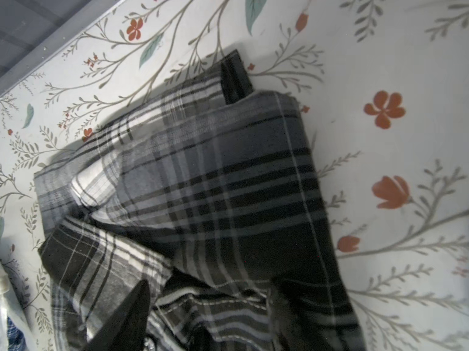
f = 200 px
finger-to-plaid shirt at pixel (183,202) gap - 43 mm
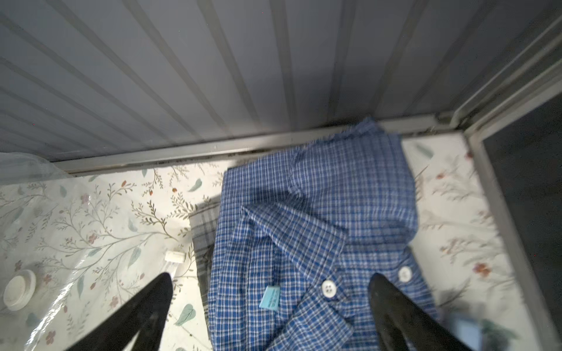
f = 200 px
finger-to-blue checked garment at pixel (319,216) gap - 113 mm
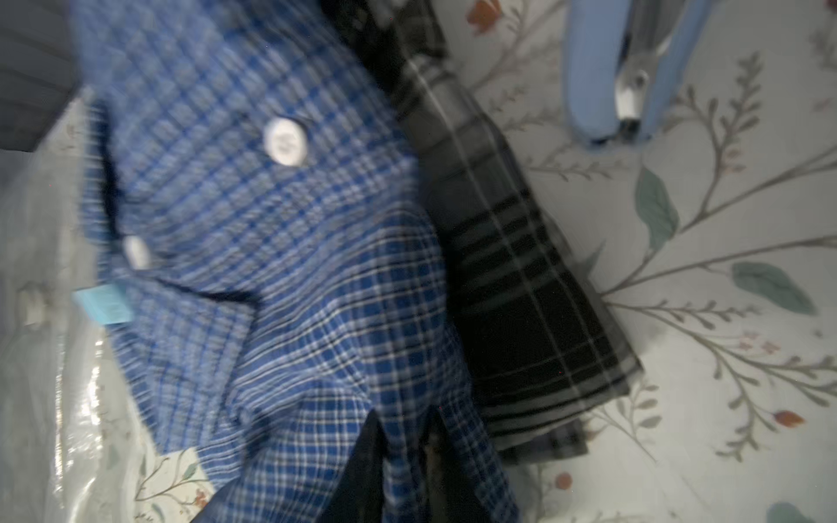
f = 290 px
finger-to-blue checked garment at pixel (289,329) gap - 54 mm
